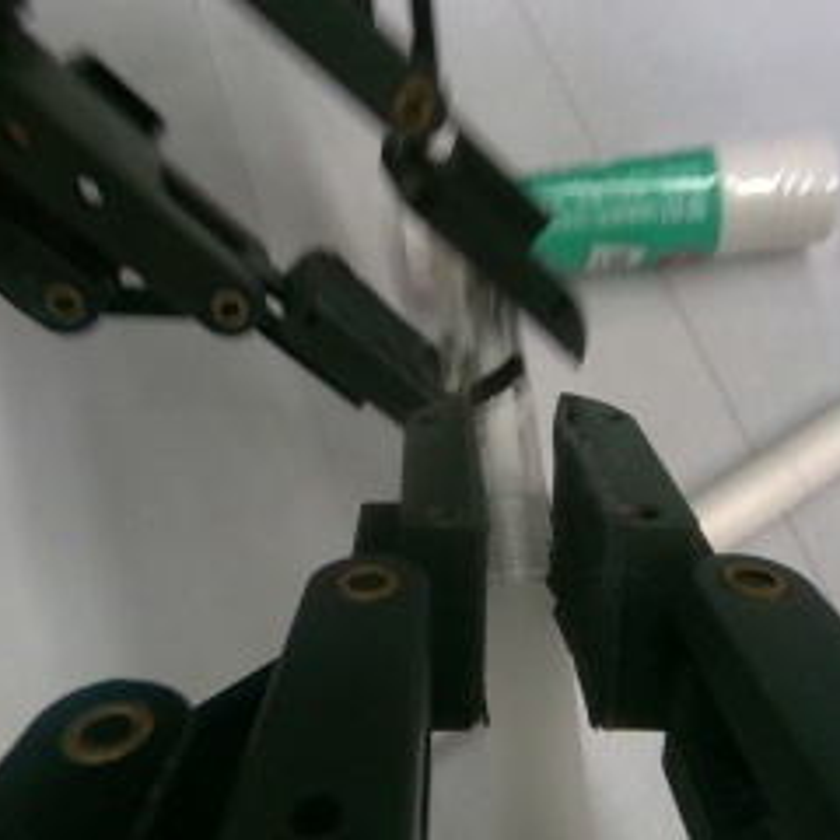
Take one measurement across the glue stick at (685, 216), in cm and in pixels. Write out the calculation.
Actual size ≈ 2.3 cm
Opposite edges: (678, 153), (691, 257)
Apparent size = √((691 − 678)² + (257 − 153)²) = 105 px
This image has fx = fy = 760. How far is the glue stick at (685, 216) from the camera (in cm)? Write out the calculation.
Depth = focal length × actual size / apparent size = 760 × 2.3 / 105 = 16.6 cm
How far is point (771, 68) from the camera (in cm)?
20.3
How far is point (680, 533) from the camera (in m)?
0.072
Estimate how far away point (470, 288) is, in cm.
11.9
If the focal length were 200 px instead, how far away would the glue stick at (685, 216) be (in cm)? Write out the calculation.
Depth = focal length × actual size / apparent size = 200 × 2.3 / 105 = 4.4 cm
